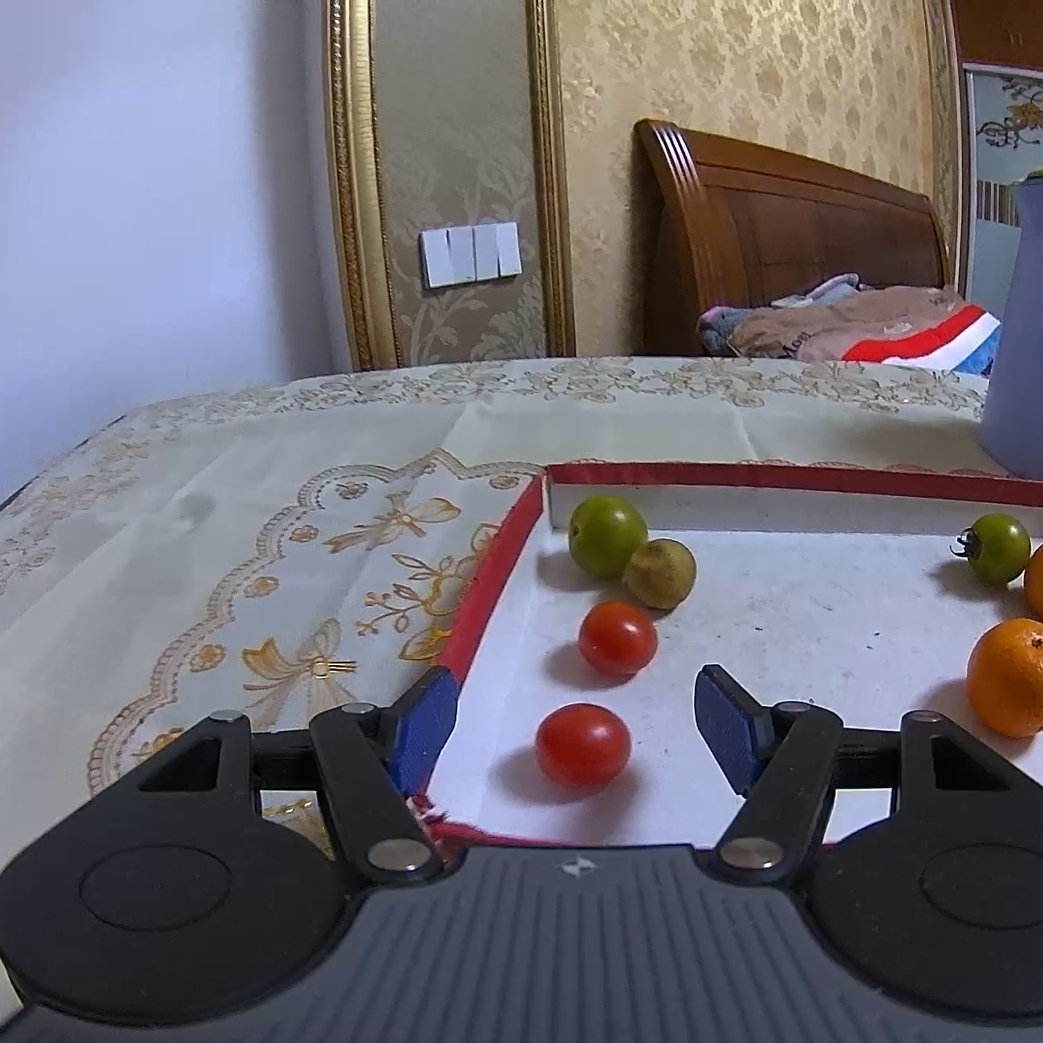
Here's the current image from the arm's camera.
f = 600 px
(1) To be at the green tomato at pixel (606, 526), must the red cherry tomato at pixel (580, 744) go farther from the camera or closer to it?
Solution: farther
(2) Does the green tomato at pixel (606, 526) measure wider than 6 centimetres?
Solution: nope
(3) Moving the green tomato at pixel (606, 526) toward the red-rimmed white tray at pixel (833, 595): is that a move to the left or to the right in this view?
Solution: right
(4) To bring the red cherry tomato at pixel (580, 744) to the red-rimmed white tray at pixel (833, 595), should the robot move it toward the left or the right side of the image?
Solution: right
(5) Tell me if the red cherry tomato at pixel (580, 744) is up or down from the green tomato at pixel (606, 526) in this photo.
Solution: down
